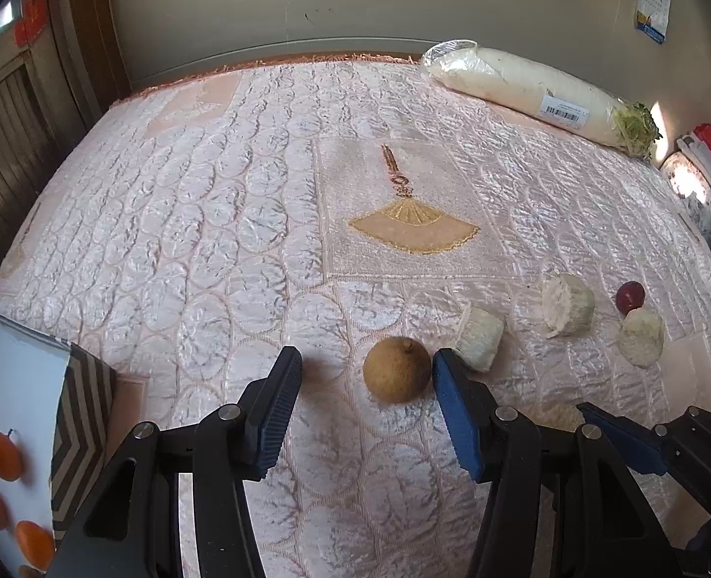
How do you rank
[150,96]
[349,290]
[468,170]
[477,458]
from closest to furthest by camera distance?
[477,458], [349,290], [468,170], [150,96]

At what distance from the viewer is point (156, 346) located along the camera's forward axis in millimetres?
125

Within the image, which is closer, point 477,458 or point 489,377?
point 477,458

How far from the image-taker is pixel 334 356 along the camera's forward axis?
128 mm

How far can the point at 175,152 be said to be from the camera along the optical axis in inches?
8.32

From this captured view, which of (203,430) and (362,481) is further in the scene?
(362,481)

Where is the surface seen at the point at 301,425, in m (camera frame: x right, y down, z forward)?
(-0.022, 0.055, 0.112)

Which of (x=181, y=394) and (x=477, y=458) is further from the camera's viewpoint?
(x=181, y=394)

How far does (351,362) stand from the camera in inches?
4.99

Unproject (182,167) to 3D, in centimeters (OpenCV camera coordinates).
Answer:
(-13.8, -9.5, 19.8)

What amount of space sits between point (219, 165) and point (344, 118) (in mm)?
113

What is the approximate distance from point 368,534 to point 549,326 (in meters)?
0.129

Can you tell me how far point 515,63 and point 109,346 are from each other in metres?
0.411

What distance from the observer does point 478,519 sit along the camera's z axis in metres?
0.089

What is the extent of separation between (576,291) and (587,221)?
110 mm

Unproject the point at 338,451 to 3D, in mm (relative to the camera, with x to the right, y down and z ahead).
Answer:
(-7, 63, 107)

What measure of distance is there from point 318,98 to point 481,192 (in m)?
0.187

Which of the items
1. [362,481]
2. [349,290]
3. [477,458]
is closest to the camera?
[477,458]

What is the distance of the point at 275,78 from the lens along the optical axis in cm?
28.9

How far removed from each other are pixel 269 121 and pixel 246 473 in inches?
10.27

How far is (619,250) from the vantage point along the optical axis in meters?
0.166

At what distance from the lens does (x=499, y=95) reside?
248mm

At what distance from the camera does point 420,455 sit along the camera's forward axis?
10.6cm
